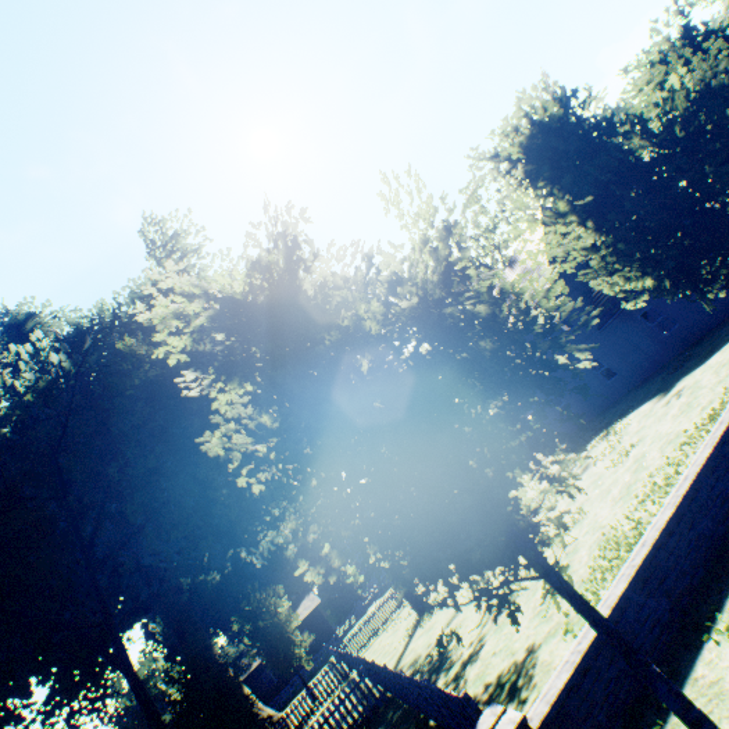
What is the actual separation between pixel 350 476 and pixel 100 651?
1834 centimetres

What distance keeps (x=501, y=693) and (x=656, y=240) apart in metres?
9.10

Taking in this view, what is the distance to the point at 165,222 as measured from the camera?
121 ft

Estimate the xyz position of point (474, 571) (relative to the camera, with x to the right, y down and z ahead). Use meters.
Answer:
(0.94, 1.78, 4.04)

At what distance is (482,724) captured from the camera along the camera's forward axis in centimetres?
631

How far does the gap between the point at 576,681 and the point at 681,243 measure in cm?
721

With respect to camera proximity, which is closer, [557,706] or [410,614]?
[557,706]

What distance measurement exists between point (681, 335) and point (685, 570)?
1910cm

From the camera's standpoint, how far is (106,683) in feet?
102

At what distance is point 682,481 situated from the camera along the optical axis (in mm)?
7750

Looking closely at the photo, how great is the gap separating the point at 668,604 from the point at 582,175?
23.6 feet

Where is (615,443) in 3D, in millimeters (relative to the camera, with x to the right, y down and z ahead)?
(10015, 3084, 18469)

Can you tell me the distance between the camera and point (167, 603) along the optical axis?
32.3 m

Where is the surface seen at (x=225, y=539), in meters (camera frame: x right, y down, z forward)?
(-8.60, 10.63, 27.85)

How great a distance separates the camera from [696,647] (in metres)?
5.94

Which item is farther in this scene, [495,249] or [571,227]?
[495,249]

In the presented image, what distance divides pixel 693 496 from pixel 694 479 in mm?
290

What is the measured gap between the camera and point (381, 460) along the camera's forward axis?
513 centimetres

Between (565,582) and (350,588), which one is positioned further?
(350,588)

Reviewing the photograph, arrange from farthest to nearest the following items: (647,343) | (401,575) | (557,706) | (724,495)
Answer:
(647,343)
(724,495)
(557,706)
(401,575)

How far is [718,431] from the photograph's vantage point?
27.1 ft

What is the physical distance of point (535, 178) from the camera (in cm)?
880

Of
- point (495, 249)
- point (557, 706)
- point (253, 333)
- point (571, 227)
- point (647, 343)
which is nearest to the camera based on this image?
point (253, 333)
